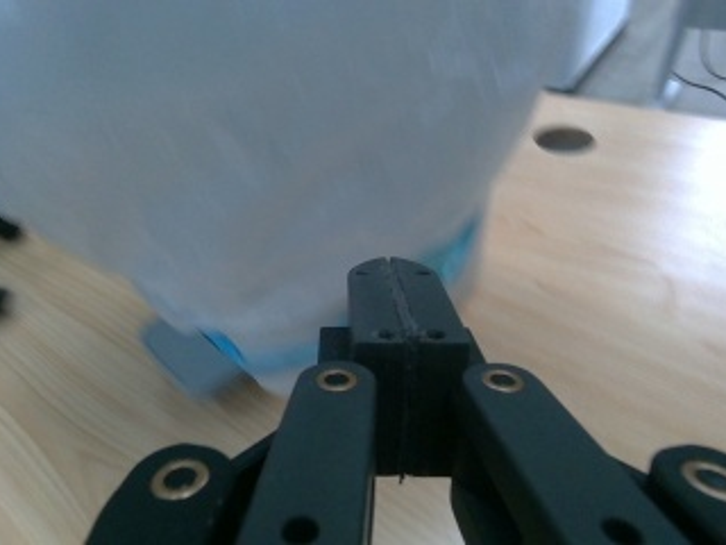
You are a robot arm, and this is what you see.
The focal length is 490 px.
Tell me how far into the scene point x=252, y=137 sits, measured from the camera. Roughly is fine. 0.14 m.
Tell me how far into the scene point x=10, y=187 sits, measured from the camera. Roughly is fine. 0.16 m.
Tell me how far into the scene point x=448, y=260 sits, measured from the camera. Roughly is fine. 0.21 m.
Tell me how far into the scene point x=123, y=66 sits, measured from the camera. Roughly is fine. 0.12 m.
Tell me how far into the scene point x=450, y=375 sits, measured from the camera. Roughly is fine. 0.08 m.
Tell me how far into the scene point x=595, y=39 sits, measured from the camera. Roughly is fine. 1.84 m.
